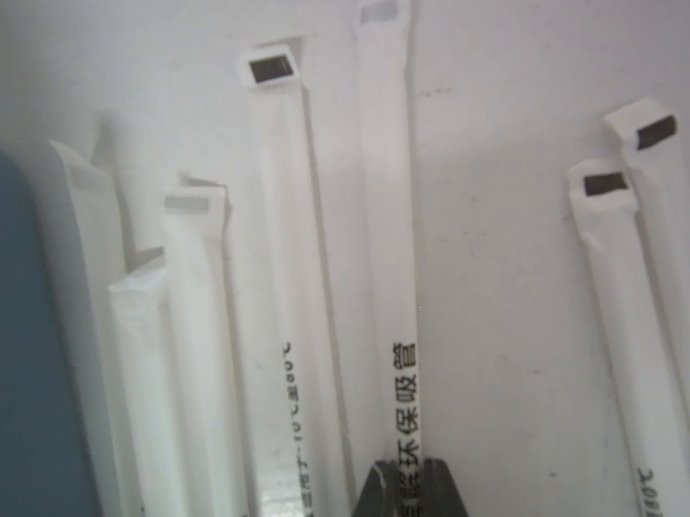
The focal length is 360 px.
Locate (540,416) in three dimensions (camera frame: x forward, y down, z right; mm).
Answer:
(84, 37, 49)

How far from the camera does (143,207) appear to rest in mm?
102

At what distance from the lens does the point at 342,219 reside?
9.3cm

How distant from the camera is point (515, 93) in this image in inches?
3.35

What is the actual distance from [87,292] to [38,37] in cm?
6.1

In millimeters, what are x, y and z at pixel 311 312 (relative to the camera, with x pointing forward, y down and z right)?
(93, 13, -8)

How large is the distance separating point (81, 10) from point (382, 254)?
9.5cm

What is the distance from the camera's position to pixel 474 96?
87mm

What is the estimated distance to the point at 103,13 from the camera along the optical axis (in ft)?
0.340

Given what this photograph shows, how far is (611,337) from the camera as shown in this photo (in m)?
0.080

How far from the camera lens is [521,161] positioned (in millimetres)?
85

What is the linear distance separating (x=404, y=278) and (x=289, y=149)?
1.63 inches

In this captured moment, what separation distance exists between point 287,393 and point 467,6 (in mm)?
100

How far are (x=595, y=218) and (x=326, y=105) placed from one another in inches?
2.78

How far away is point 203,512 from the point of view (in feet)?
0.325

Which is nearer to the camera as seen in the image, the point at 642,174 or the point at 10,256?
the point at 642,174

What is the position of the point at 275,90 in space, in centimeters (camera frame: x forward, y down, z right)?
(9.6, -3.8, -1.6)

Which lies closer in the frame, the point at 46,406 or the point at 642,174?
the point at 642,174

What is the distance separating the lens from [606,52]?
0.081m

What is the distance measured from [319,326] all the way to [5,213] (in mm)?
78
